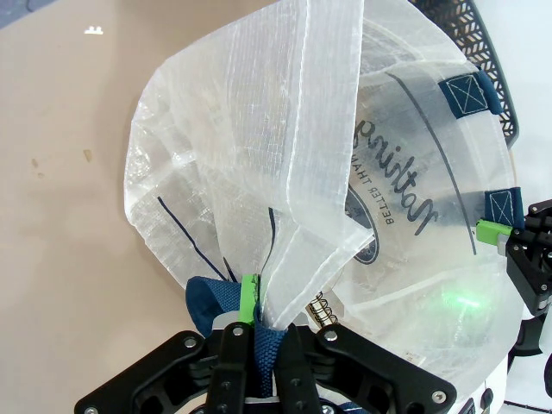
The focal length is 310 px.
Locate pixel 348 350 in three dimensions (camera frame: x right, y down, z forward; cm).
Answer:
(2.3, 4.3, 9.8)

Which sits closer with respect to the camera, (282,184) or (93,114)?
(282,184)

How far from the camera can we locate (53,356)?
0.244 m

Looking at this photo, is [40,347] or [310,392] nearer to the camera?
[310,392]

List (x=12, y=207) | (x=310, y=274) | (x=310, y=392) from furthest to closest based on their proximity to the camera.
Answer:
(x=12, y=207)
(x=310, y=274)
(x=310, y=392)

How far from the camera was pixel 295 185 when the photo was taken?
0.115 m

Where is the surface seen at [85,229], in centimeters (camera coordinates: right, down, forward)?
(-19.2, 0.7, 26.4)

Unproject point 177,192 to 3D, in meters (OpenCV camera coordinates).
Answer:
(-0.102, -0.029, 0.290)

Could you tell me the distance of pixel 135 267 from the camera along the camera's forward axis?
288 millimetres

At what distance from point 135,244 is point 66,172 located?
4.01 inches

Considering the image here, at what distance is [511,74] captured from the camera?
867 millimetres

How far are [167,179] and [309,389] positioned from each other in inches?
9.89

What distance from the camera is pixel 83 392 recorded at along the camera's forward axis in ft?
0.844

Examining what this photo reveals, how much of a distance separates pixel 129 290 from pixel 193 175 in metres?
0.134

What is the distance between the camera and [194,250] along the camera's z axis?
11.93 inches

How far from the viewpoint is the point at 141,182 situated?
27.3 cm

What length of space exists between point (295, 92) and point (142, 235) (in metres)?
0.235

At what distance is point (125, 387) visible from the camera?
0.248ft

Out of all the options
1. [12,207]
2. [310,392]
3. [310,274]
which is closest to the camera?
[310,392]

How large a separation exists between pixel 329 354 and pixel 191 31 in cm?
34.8

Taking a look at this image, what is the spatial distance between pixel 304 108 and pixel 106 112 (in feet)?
0.837

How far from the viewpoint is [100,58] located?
0.254 meters

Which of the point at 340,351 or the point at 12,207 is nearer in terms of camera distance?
the point at 340,351
